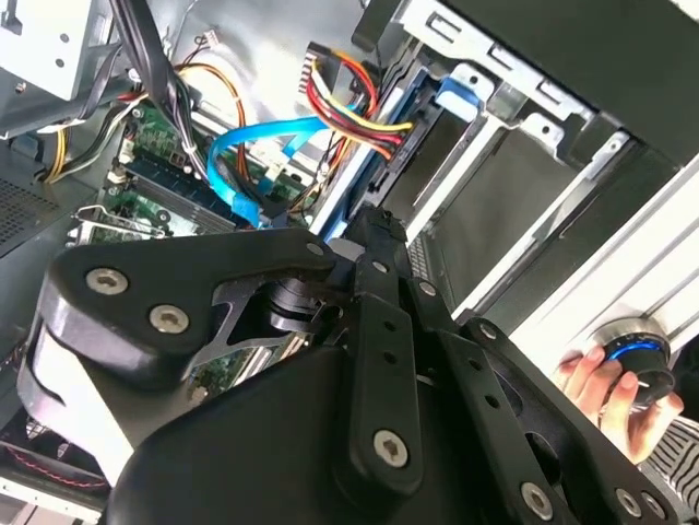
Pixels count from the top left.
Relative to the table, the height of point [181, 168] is 16 mm.
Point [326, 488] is 301 mm above the table.
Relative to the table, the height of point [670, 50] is 175 mm.
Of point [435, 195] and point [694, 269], point [694, 269] is lower.
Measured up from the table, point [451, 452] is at 287 mm.
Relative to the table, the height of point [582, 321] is 0 mm.
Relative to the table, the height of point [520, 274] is 173 mm.
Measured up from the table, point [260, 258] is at 253 mm.
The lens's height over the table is 337 mm.
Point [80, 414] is 294 mm above the table.
